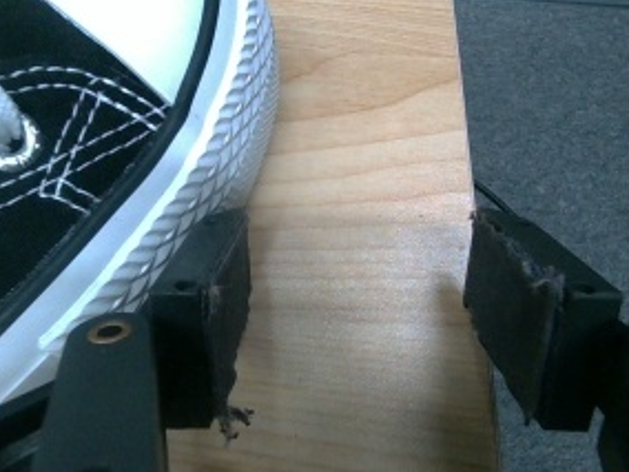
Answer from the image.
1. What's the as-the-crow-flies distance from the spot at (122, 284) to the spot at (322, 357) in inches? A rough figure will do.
About 2 inches
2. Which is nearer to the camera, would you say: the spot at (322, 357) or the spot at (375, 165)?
The spot at (322, 357)
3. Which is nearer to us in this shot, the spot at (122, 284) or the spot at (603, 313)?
The spot at (603, 313)
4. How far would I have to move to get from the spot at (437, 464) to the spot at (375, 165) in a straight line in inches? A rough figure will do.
About 3 inches
